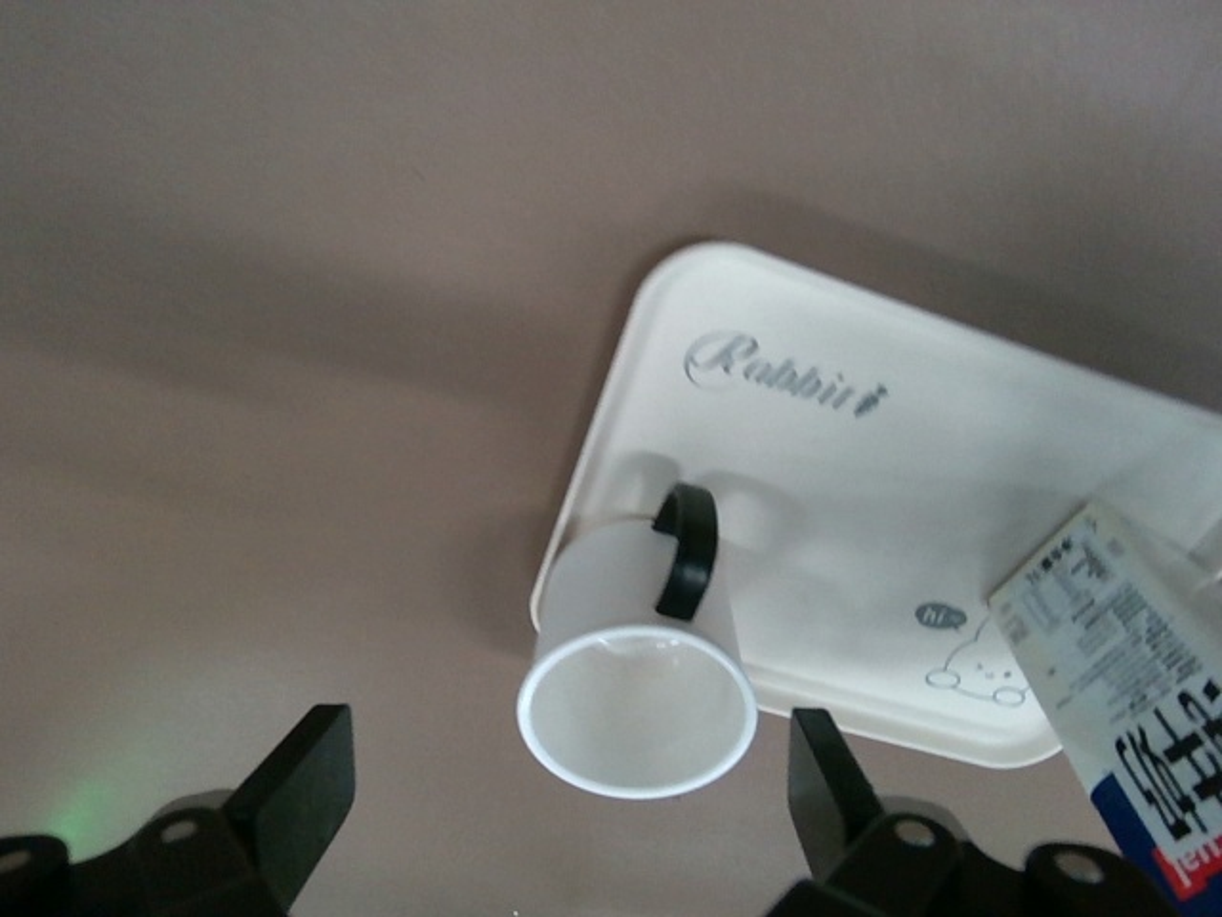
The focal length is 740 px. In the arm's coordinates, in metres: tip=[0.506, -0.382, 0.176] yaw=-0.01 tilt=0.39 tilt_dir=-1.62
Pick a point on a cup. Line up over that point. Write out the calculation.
Cup: pixel (642, 669)
Where the gripper would land: (598, 425)
Offset right in the image ≈ 0.018 m
Offset up in the image ≈ -0.127 m
Image right, in the arm's axes = (cos(yaw), sin(yaw)) = (cos(-0.01), sin(-0.01)) = (1.000, -0.010)
Image up, in the arm's axes = (-sin(yaw), cos(yaw)) = (0.010, 1.000)
Move = offset right × image right + offset up × image up = 0.018 × (1.000, -0.010) + (-0.127) × (0.010, 1.000) = (0.017, -0.127) m
Goal = tip + move = (0.506, -0.382) + (0.017, -0.127) = (0.523, -0.509) m
Length of the move = √(0.017² + (-0.127)²) = 0.128 m
Lined up before the move (within 0.02 m)? 0.128 ≥ 0.02, so no
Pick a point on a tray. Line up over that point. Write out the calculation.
Tray: pixel (860, 478)
Where the gripper would land: (598, 425)
Offset right in the image ≈ 0.118 m
Offset up in the image ≈ -0.031 m
Image right, in the arm's axes = (cos(yaw), sin(yaw)) = (cos(-0.01), sin(-0.01)) = (1.000, -0.010)
Image up, in the arm's axes = (-sin(yaw), cos(yaw)) = (0.010, 1.000)
Move = offset right × image right + offset up × image up = 0.118 × (1.000, -0.010) + (-0.031) × (0.010, 1.000) = (0.118, -0.032) m
Goal = tip + move = (0.506, -0.382) + (0.118, -0.032) = (0.624, -0.414) m
Length of the move = √(0.118² + (-0.032)²) = 0.122 m
Lined up before the move (within 0.02 m)? 0.122 ≥ 0.02, so no
